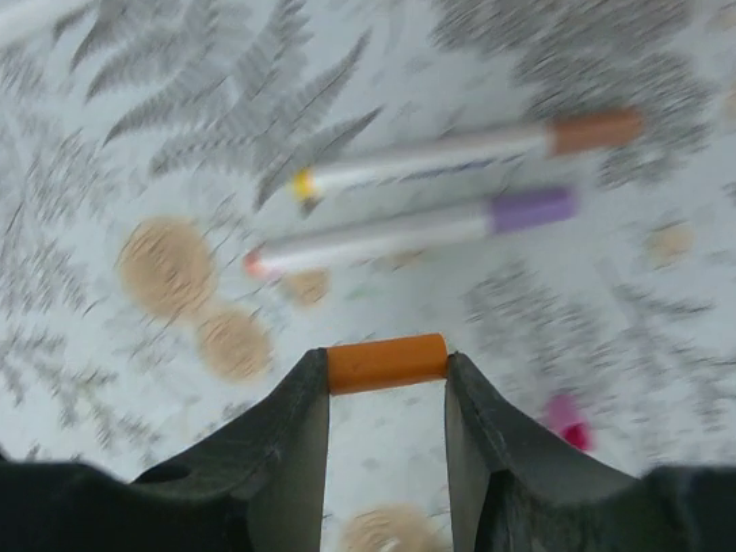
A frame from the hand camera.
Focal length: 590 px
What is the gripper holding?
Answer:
a short orange piece, like a marker cap
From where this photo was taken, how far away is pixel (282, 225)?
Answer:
229 mm
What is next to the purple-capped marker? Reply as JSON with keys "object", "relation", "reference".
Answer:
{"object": "brown-capped marker", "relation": "next to", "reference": "purple-capped marker"}
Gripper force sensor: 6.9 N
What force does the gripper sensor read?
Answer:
6.9 N
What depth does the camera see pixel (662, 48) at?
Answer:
202 mm
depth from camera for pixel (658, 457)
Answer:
216 mm
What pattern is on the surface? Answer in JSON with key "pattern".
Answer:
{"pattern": "grey fern-like leaves and plants with tan round spots"}
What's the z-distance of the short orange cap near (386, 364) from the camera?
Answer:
144 mm
